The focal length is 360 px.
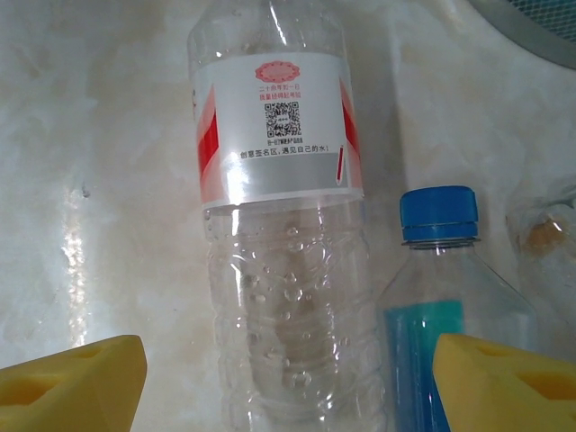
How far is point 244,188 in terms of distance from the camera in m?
0.114

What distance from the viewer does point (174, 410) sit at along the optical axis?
0.551 feet

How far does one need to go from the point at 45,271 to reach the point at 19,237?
21mm

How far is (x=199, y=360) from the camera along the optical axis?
17.0 centimetres

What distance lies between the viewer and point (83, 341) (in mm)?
167

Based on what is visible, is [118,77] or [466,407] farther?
[118,77]

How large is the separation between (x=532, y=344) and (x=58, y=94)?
0.269 m

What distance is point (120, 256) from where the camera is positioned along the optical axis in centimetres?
17.0

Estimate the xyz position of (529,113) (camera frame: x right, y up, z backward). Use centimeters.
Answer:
(12.8, 5.6, -18.6)

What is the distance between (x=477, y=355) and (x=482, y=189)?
129 mm

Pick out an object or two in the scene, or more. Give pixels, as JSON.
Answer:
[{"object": "blue-capped bottle", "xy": [439, 306]}, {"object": "clear bottle", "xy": [278, 135]}]

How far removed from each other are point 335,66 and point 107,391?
11.6cm

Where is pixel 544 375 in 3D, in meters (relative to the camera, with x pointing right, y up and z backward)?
(0.051, -0.031, -0.070)

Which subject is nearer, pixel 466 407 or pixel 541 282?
pixel 466 407

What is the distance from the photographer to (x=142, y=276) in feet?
0.559

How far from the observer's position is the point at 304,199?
0.379ft

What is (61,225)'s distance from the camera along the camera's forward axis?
169 millimetres
